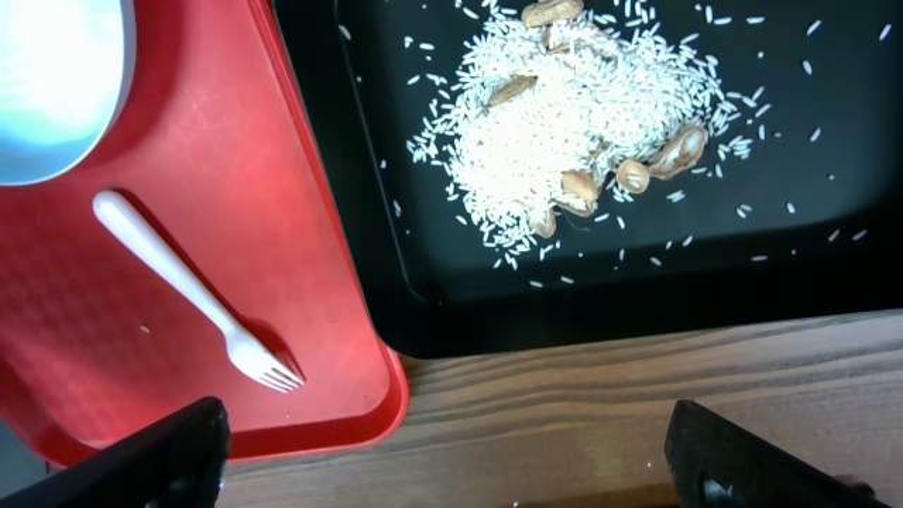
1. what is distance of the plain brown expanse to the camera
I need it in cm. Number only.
28.8
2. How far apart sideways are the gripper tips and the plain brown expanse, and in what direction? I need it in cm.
5.4 right
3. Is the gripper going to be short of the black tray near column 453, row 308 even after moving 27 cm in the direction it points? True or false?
False
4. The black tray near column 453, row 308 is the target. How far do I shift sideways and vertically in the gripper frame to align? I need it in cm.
0.3 right and 6.3 down
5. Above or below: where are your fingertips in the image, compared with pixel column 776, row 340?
Below
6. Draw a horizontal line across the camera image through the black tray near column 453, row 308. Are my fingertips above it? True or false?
False
